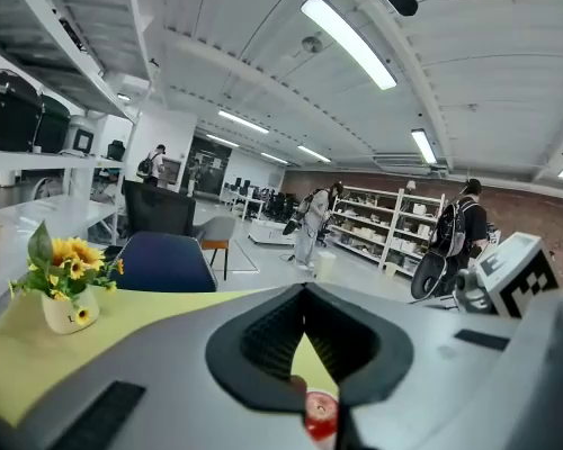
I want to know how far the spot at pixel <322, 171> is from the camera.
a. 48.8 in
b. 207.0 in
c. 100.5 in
b. 207.0 in
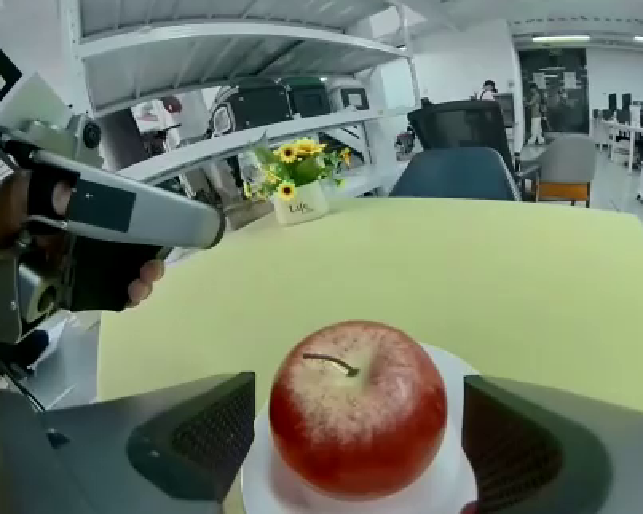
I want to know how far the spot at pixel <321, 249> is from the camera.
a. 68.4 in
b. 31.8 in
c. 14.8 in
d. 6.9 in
c. 14.8 in
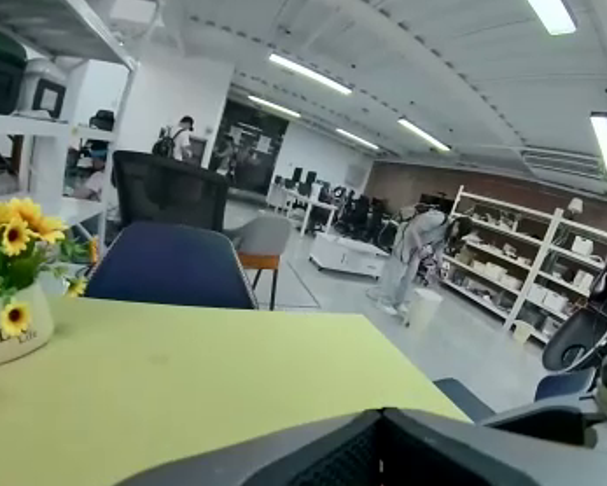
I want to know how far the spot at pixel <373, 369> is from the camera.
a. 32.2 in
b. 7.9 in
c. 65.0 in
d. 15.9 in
d. 15.9 in
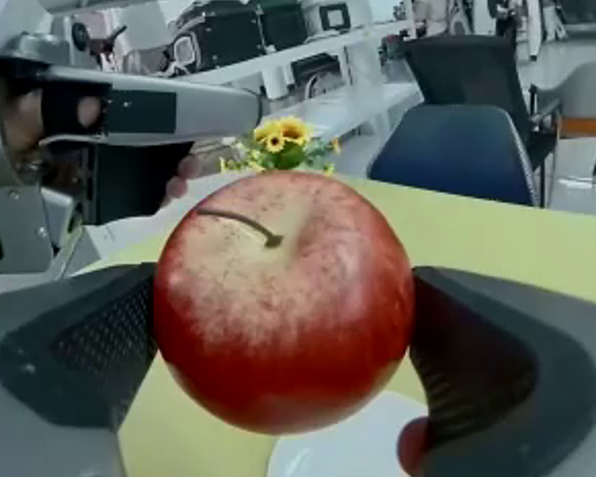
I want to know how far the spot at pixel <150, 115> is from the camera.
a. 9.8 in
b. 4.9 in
b. 4.9 in
